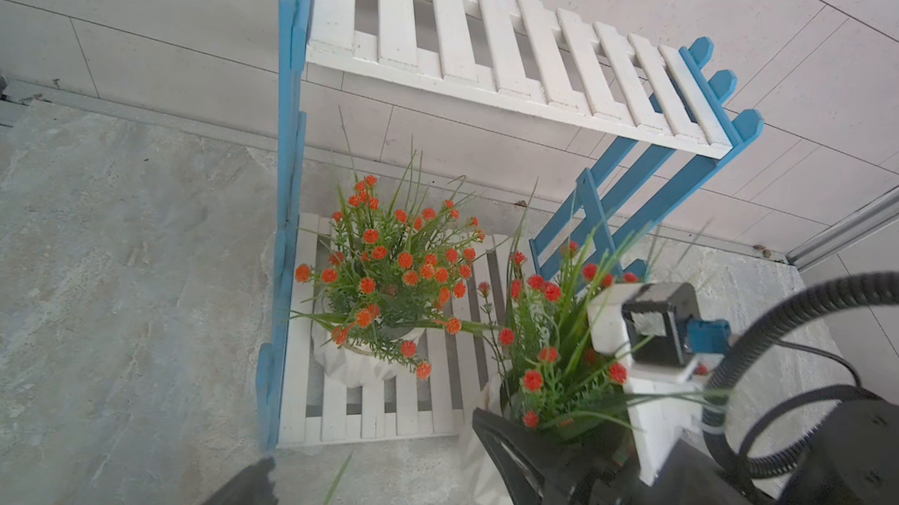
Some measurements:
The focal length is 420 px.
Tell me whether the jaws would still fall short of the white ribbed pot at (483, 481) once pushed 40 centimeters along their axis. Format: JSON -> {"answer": false}
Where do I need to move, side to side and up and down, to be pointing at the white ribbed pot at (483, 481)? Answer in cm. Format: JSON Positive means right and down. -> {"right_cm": 0.2, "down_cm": 26.4}
